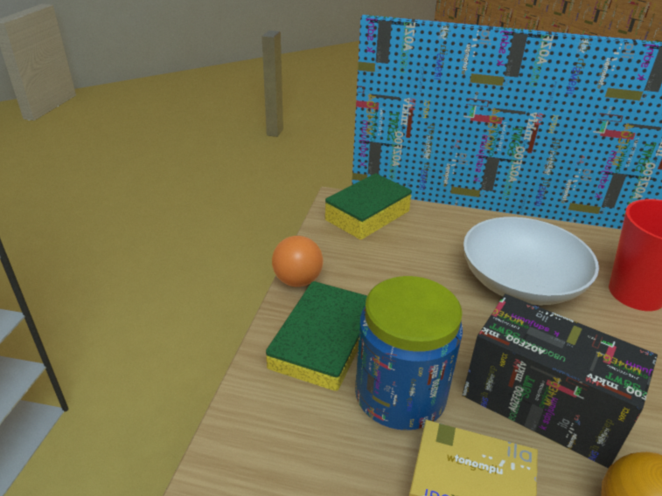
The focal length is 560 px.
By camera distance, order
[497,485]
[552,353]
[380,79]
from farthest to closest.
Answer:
1. [380,79]
2. [552,353]
3. [497,485]

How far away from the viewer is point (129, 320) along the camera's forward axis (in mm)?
1867

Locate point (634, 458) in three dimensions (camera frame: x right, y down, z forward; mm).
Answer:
(218, 152, 399)

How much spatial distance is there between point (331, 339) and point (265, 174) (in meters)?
2.227

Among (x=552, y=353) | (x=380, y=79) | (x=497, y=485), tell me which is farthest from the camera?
(x=380, y=79)

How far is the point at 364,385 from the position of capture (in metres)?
0.471

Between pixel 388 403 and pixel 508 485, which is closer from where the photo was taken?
pixel 508 485

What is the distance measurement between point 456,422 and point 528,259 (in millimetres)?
266

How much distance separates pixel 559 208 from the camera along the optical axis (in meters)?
1.075

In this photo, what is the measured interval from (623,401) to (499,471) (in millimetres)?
105

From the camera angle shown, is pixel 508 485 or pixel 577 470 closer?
pixel 508 485

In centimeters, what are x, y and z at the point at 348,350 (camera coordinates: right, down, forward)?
(1.6, 9.5, 51.9)

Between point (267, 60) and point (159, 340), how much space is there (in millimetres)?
1592

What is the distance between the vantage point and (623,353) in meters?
0.451

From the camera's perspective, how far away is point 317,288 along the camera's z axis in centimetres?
59.0

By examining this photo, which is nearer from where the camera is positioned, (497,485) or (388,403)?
(497,485)

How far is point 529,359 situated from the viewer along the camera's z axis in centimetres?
44.5

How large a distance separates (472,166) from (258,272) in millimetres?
1180

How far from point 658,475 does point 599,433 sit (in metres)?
0.062

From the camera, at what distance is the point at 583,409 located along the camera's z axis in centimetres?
43.8

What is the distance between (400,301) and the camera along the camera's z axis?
44.7 centimetres

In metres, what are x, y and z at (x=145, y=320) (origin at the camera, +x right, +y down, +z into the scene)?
(-0.615, 0.242, 1.865)

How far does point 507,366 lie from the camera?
46.1 cm
